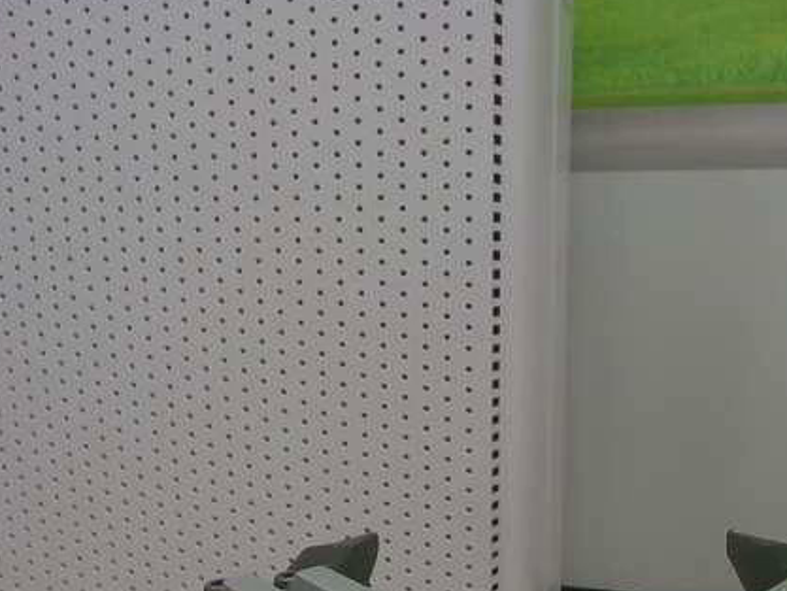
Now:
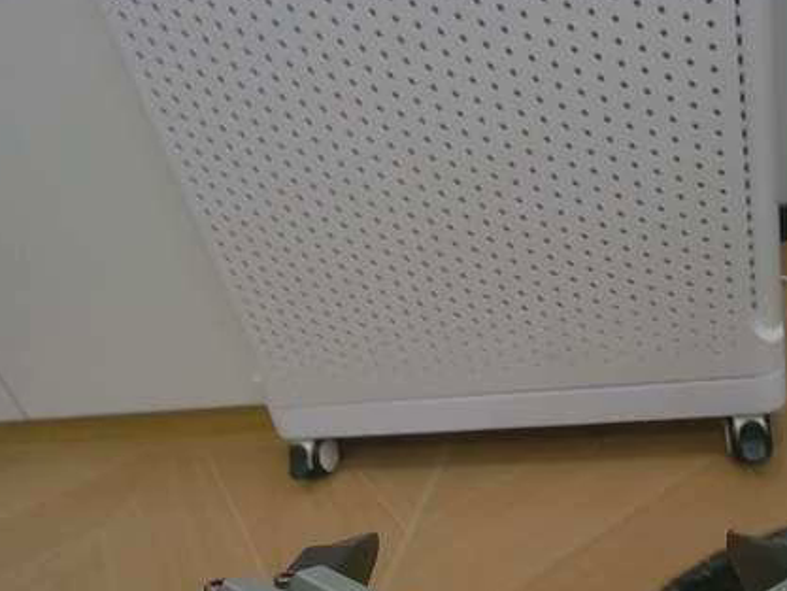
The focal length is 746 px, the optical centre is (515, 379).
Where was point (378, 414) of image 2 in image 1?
out of view
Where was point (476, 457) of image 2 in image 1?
out of view
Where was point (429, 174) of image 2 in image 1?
[192, 540]
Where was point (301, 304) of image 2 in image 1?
out of view
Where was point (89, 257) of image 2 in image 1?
out of view
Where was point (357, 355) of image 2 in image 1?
out of view
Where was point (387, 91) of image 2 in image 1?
[168, 456]
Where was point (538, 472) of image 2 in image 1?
out of view
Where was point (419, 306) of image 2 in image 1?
out of view
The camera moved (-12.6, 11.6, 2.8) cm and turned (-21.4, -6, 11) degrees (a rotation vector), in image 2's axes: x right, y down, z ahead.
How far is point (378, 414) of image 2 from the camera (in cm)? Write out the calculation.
In image 1: out of view, so can't triangulate
Depth ~ 81.3 cm
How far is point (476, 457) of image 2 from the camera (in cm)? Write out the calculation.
In image 1: out of view, so can't triangulate
Depth ~ 85.5 cm
